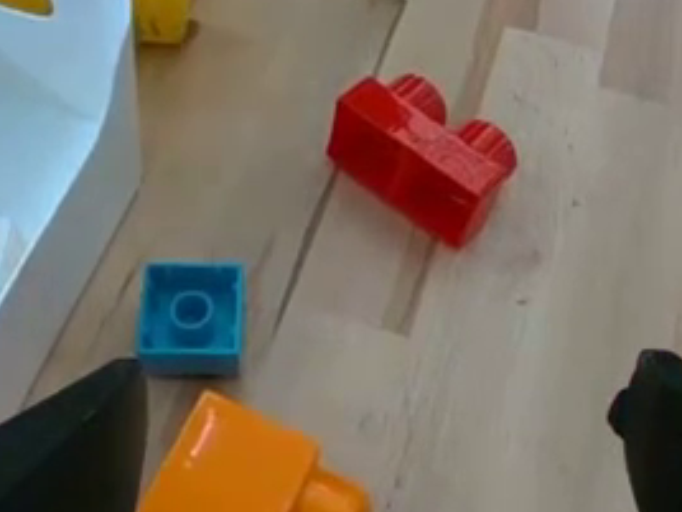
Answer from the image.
Should I advise someone starting from the red block at x=418, y=161 to search to the right in the image for the small blue block at x=189, y=317?
no

A mislabeled point sits on the red block at x=418, y=161 although it was supposed to mark the small blue block at x=189, y=317. Is the mistake an offset to the left or right?
right

